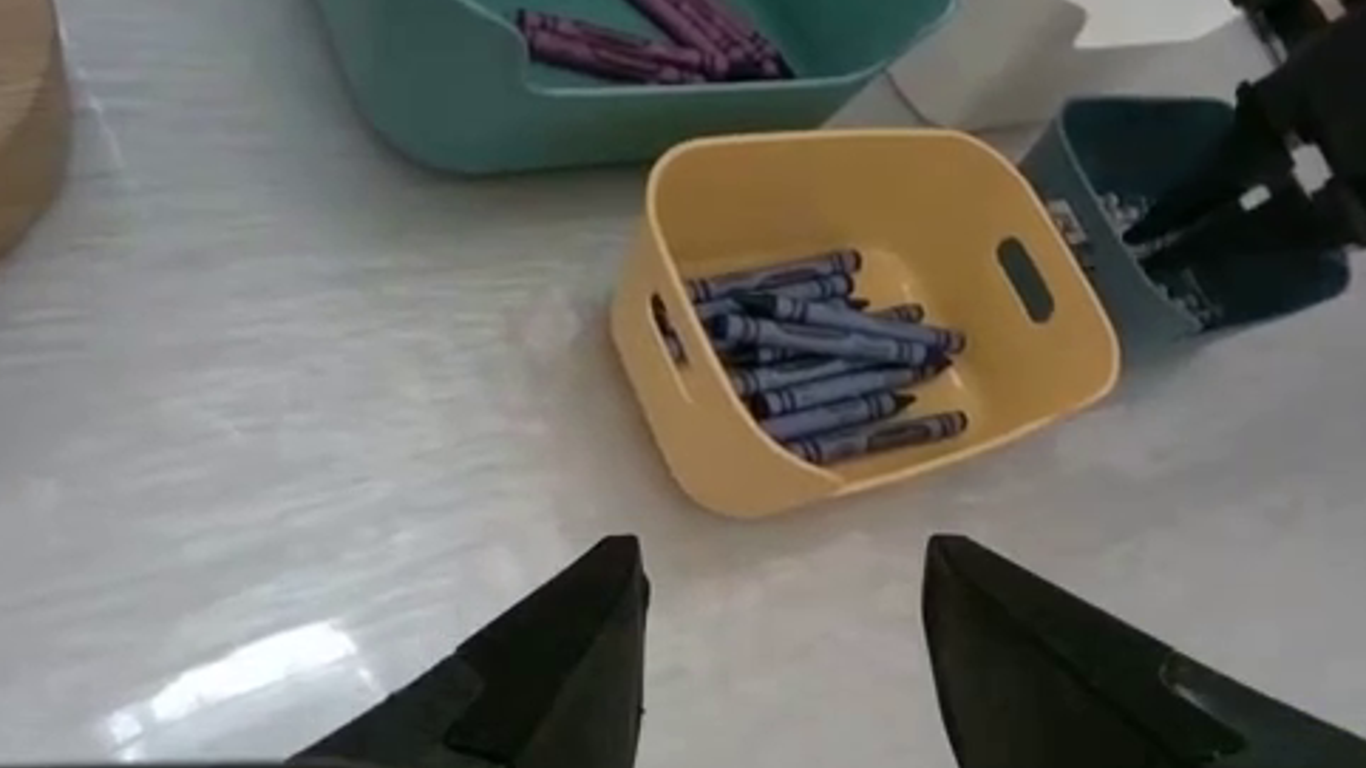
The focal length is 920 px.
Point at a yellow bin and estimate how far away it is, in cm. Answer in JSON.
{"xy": [877, 315], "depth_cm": 33.9}
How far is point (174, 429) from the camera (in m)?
0.225
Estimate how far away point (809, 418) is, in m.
0.302
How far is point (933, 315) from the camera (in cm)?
35.2
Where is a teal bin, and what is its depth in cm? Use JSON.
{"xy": [497, 75], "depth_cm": 24.6}
